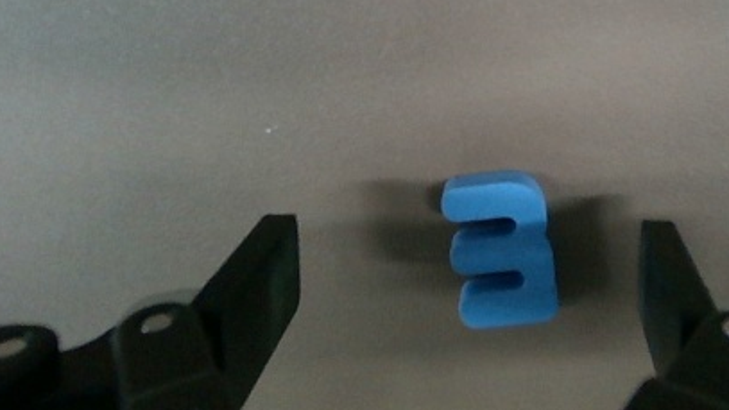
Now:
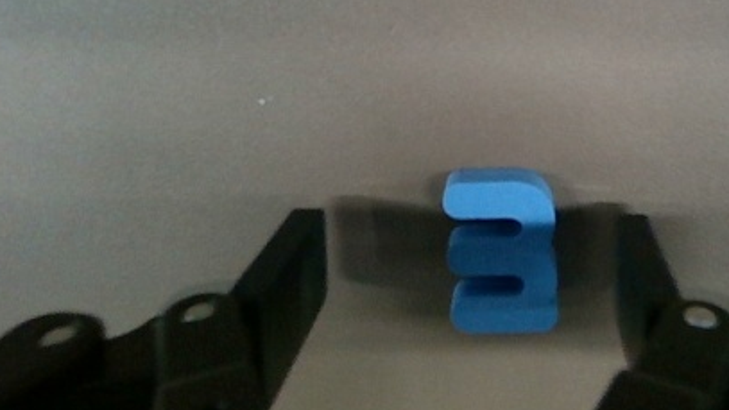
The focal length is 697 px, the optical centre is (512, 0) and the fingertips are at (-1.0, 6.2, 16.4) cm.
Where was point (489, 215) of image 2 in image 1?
[486, 216]
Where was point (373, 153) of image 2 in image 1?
[374, 167]
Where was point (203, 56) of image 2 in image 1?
[211, 94]
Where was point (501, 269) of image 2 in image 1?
[501, 266]
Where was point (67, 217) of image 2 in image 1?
[100, 255]
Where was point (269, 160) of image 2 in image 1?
[280, 183]
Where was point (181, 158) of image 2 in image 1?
[200, 189]
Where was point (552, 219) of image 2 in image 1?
[544, 214]
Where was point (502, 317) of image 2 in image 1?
[506, 311]
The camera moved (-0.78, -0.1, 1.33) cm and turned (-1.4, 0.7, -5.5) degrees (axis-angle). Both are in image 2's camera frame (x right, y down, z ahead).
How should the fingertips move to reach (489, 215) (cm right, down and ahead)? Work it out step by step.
Same point in image 1: (486, 216)
Lens distortion: small
Corrected for the turn = (486, 216) rotated by (1.4, -0.7, 5.5) degrees = (458, 194)
Parallax in x = 458 - 489 = -31 px
Pixels from centre = 458 - 512 = -54 px
Depth = (focal length × move right - pixels from centre × move ahead) / parallax = (697 × (-0.78) - (-54) × 1.33) / (-31) = (-543.66 - (-71.82)) / (-31) = -471.84 / (-31) = 15.2 cm
Right of the camera = (x - centre x) × depth / focal length = (489 - 512) × 15.2 / 697 = -0.5 cm
Down from the camera = (y - centre y) × depth / focal length = (215 - 0) × 15.2 / 697 = 4.7 cm
Offset = (right, down, depth) - fingertips = (-0.5, 4.7, 15.2) - (-1.0, 6.2, 16.4) = (0.5, -1.5, -1.2) cm
Would the fingertips close on that exact spot? maybe
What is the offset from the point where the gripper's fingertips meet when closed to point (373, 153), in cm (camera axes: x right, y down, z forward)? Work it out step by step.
Same point in image 1: (374, 167)
Lens distortion: small
Corrected for the turn = (374, 167) rotated by (1.4, -0.7, 5.5) degrees = (351, 135)
Parallax in x = 351 - 373 = -22 px
Pixels from centre = 351 - 512 = -161 px
Depth = (focal length × move right - pixels from centre × move ahead) / parallax = (697 × (-0.78) - (-161) × 1.33) / (-22) = (-543.66 - (-214.13)) / (-22) = -329.53 / (-22) = 15.0 cm
Right of the camera = (x - centre x) × depth / focal length = (373 - 512) × 15.0 / 697 = -3.0 cm
Down from the camera = (y - centre y) × depth / focal length = (153 - 0) × 15.0 / 697 = 3.3 cm
Offset = (right, down, depth) - fingertips = (-3.0, 3.3, 15.0) - (-1.0, 6.2, 16.4) = (-2.0, -2.9, -1.4) cm
Would the fingertips close on that exact spot? no
